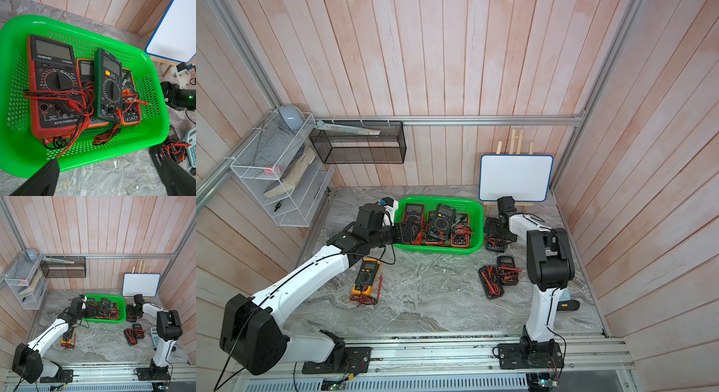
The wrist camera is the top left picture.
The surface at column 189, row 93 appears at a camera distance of 29.4 cm.
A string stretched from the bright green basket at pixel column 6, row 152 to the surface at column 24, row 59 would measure 16.1 cm.
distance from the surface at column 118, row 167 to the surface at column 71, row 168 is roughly 17.6 cm
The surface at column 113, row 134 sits 25.8 cm from the camera.
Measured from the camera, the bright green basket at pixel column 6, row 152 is 15.2 cm away.
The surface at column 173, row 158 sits 34.7 cm from the camera.
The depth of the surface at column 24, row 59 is 23.4 cm.
